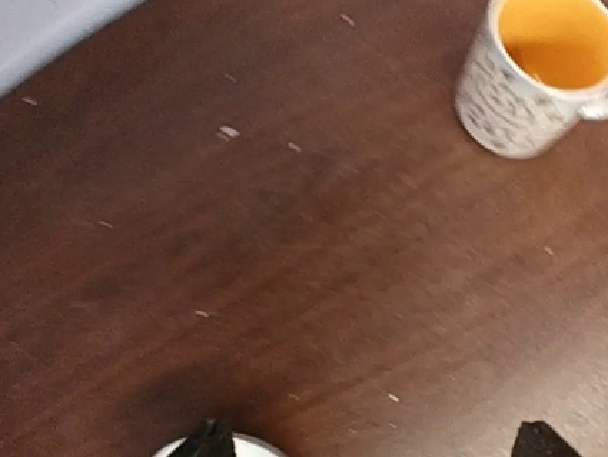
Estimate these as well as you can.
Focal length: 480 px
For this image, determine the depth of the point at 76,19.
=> 422 millimetres.
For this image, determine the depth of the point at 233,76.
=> 389 millimetres.
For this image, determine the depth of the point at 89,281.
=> 373 millimetres.
